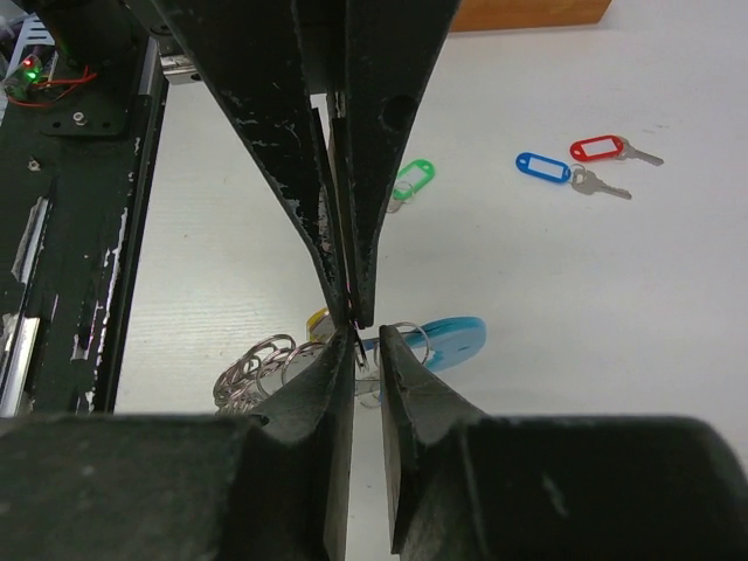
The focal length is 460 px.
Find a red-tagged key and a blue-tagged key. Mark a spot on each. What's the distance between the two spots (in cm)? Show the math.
Red-tagged key: at (601, 146), depth: about 40.8 cm
Blue-tagged key: at (552, 170), depth: about 39.5 cm
Gap in the image plane: about 5.6 cm
Depth gap = 40.8 - 39.5 = 1.3 cm
Distance = sqrt(gap in the image plane^2 + depth gap^2) = sqrt(5.6^2 + 1.3^2) = 5.7 cm
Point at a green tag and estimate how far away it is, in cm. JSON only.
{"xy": [418, 172], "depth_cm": 38.8}
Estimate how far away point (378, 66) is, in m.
0.08
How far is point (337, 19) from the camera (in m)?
0.09
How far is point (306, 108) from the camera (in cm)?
9.0
